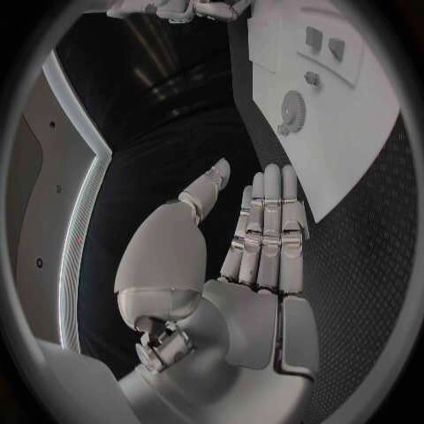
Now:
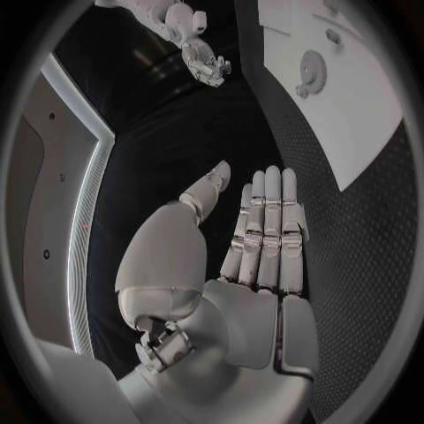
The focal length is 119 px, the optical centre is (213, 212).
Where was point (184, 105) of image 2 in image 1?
[179, 128]
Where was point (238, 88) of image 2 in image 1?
[231, 113]
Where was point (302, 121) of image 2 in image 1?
[284, 156]
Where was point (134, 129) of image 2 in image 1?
[131, 147]
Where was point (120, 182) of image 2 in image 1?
[115, 199]
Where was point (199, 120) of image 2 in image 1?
[192, 144]
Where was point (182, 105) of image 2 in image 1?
[177, 128]
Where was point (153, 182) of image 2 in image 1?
[146, 203]
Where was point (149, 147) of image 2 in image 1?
[144, 168]
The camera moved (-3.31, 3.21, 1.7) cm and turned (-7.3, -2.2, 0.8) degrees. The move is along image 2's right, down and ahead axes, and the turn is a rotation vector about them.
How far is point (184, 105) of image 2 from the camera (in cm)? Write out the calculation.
Match in image 1: (179, 128)
Lens distortion: too large to triangulate
Depth by eye ≈ 106.9 cm
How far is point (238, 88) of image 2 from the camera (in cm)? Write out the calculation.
Match in image 1: (231, 113)
Lens distortion: too large to triangulate
Depth by eye ≈ 95.8 cm
